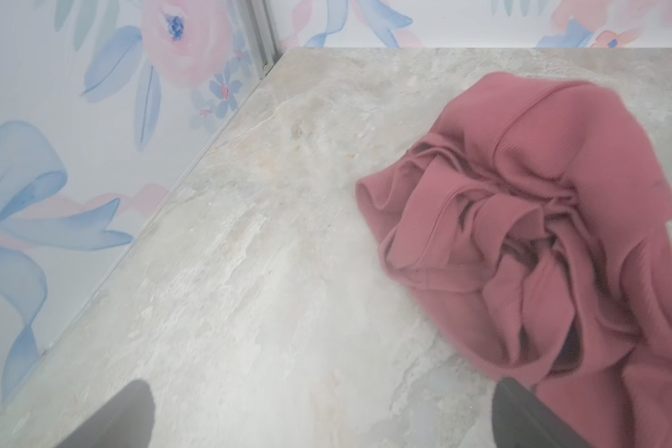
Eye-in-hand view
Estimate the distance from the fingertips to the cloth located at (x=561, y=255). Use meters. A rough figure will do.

0.15 m.

